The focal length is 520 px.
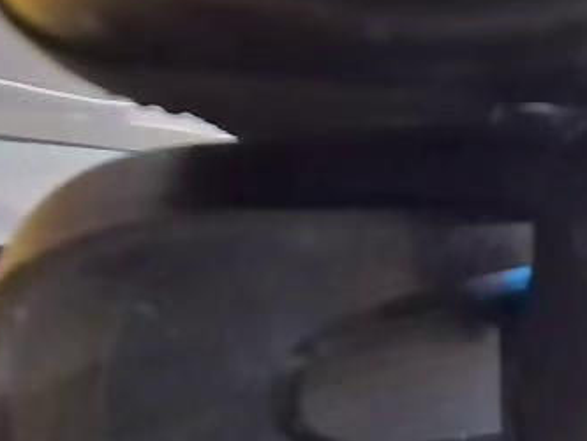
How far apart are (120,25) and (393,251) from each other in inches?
1.66

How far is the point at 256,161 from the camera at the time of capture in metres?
0.076

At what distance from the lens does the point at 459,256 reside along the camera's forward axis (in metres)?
0.076

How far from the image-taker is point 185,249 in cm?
7.7

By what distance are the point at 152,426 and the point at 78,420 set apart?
0.011m

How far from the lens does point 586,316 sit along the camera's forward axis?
57 mm

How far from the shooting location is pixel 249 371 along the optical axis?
0.091m

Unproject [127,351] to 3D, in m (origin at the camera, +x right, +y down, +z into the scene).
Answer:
(-0.025, 0.021, 0.089)

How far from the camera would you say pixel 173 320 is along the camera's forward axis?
0.283 feet

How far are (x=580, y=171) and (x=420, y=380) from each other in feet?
0.168

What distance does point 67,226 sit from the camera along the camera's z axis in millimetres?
78

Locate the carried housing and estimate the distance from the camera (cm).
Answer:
(274, 403), 9.4 cm

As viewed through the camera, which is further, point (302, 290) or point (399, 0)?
point (302, 290)

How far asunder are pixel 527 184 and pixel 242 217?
0.038 metres

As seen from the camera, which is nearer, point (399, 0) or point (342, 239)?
point (399, 0)

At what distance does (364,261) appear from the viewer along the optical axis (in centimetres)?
7.8

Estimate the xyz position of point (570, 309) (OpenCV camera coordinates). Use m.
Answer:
(0.034, 0.011, 0.060)
